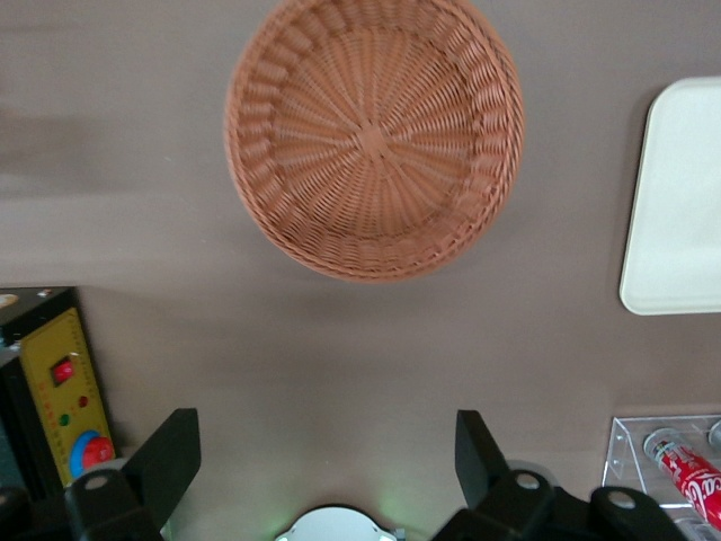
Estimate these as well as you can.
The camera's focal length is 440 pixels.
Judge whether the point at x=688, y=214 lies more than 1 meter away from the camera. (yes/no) No
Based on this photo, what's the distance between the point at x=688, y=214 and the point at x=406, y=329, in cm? 35.6 centimeters
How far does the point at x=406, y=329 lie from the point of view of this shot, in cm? 55.7 centimeters
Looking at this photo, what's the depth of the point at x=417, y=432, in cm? 61.0 centimeters
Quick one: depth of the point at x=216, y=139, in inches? 19.0 inches
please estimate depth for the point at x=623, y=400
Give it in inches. 23.2 inches
